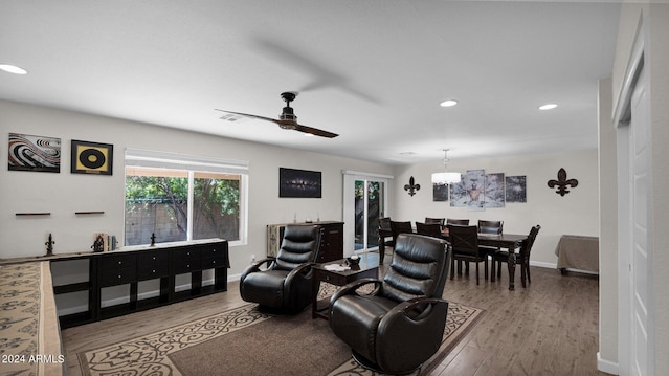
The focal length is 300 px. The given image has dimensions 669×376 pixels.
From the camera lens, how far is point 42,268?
2856 millimetres

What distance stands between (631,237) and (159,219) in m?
5.23

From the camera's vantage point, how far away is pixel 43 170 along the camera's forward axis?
3388 millimetres

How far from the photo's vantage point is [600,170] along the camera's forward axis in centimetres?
242

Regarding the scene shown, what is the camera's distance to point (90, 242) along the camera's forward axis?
3673 mm

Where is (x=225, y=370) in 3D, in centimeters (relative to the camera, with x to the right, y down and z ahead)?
(-88, 148, 242)

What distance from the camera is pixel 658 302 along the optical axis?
90cm

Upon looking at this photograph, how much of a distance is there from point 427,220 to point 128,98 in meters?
6.19

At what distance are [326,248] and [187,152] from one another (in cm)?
313

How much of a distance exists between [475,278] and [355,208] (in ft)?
10.8

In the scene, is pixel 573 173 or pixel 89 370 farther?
pixel 573 173

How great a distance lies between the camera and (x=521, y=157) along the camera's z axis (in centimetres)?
665

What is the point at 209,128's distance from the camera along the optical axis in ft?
14.3

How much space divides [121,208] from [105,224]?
0.26 m

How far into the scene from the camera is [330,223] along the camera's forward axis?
20.7ft

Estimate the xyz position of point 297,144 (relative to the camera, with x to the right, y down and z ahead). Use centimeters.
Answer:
(-68, -82, 554)

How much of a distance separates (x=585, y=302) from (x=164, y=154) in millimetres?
6239

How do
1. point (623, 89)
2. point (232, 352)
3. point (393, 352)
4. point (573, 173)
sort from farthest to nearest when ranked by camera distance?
1. point (573, 173)
2. point (232, 352)
3. point (393, 352)
4. point (623, 89)

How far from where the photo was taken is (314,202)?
6595mm

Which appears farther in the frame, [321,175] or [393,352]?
[321,175]

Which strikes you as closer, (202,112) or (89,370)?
(89,370)

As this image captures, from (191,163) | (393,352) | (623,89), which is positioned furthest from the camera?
(191,163)

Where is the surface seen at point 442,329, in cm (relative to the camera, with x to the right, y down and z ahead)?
(94, 123, 258)
